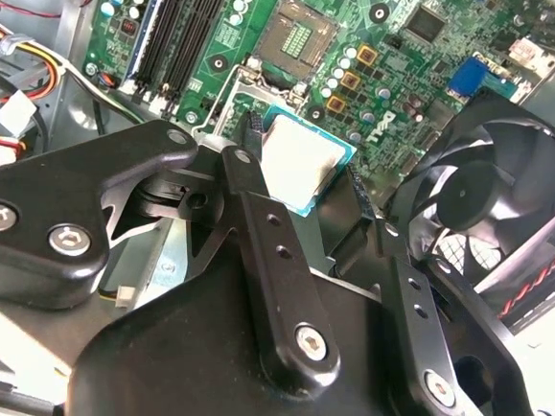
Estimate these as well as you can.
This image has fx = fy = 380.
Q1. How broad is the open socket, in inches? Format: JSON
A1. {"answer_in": 1.6}

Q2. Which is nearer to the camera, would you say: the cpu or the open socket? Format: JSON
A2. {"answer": "cpu"}

